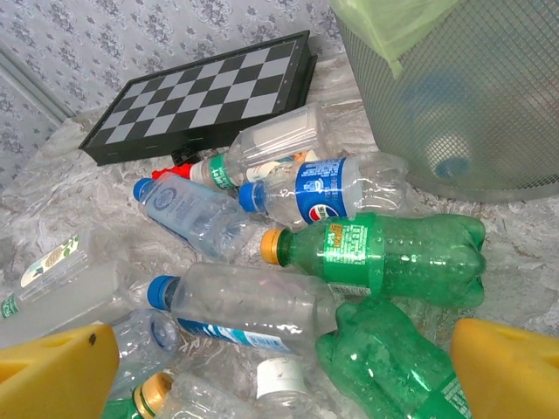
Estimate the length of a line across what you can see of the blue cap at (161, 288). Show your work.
Physical size ≈ 2.8 cm
Opposite edges: (156, 307), (165, 275)
Size in pixels = √((165 - 156)² + (307 - 275)²) = 33 px
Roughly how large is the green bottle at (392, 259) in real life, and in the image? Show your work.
Physical size ≈ 15.6 cm
Opposite edges: (263, 258), (484, 261)
Size in pixels = √((484 - 263)² + (261 - 258)²) = 221 px
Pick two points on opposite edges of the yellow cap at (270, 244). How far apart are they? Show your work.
Physical size ≈ 2.7 cm
Opposite edges: (269, 263), (271, 229)
Size in pixels = √((271 - 269)² + (263 - 229)²) = 34 px
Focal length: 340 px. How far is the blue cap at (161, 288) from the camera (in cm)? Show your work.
Distance = focal length · physical size / size in pixels = 340 · 2.8 / 33 = 28.8 cm
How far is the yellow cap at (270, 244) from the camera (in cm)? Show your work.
Distance = focal length · physical size / size in pixels = 340 · 2.7 / 34 = 27.0 cm
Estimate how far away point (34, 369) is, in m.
0.07
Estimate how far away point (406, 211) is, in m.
0.27
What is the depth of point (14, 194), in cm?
61.7
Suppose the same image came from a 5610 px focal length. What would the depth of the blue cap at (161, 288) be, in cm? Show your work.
Distance = focal length · physical size / size in pixels = 5610 · 2.8 / 33 = 476.0 cm
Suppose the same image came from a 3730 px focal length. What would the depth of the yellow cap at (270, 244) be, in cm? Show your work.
Distance = focal length · physical size / size in pixels = 3730 · 2.7 / 34 = 296.2 cm
